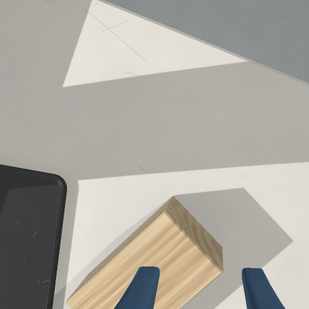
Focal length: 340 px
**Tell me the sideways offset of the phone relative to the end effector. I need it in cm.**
13.5 cm left

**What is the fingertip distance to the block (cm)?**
roughly 9.4 cm

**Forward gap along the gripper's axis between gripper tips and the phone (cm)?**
roughly 11.8 cm

